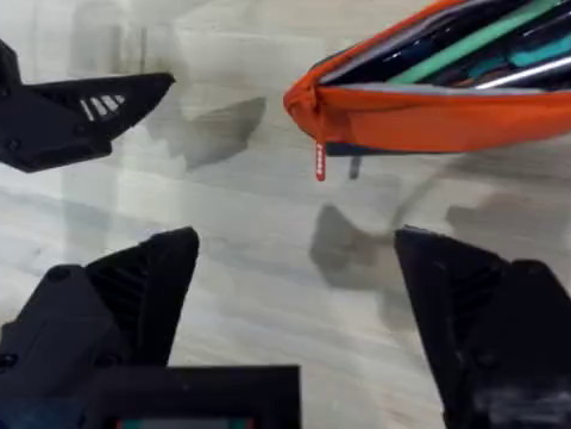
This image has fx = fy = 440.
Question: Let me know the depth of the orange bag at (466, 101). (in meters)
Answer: 0.237 m

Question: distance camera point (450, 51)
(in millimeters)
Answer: 276 mm

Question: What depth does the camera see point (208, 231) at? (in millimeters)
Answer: 408 mm

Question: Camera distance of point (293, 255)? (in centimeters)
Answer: 37.8 cm

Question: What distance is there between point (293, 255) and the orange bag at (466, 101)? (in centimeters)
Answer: 19.5 cm

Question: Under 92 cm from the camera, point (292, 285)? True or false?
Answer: true

